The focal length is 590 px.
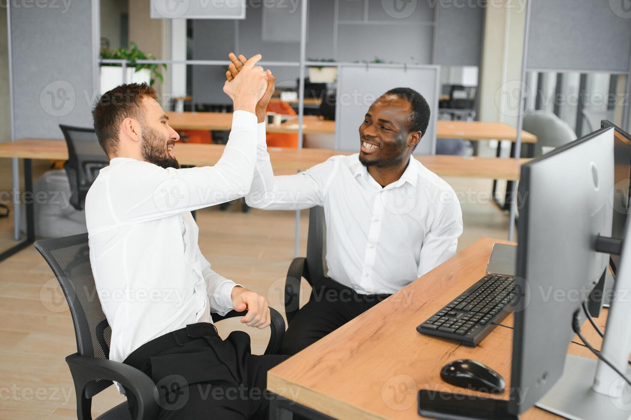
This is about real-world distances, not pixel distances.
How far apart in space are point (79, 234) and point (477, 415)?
95cm

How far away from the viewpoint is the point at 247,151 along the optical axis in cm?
134

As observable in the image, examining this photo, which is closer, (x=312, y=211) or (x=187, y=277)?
(x=187, y=277)

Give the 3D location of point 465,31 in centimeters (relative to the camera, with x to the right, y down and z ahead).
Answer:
(203, -242, 802)

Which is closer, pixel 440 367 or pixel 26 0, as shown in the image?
pixel 440 367

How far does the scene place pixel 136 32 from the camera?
843 centimetres

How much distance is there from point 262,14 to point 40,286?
6.75 metres

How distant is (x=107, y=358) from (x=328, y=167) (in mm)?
949

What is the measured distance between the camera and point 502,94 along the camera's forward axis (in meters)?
8.50

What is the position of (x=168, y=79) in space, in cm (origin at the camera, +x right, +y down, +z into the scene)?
(-224, -197, 898)

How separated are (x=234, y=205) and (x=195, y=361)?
4123 millimetres

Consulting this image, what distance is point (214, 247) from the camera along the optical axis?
402 cm

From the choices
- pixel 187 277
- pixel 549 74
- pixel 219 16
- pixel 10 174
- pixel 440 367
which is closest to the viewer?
pixel 440 367

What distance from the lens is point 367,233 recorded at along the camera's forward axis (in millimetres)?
1876

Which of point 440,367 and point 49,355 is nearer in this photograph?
point 440,367

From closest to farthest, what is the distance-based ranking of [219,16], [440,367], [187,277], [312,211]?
[440,367] → [187,277] → [312,211] → [219,16]

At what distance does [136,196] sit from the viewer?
49.8 inches

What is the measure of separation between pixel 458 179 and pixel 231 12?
12.6ft

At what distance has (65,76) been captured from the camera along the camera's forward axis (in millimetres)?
3895

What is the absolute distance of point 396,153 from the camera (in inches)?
76.5

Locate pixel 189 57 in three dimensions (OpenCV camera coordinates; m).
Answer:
(-1.99, -2.42, 9.39)

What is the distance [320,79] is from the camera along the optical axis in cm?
523

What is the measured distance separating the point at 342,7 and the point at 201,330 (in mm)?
8263
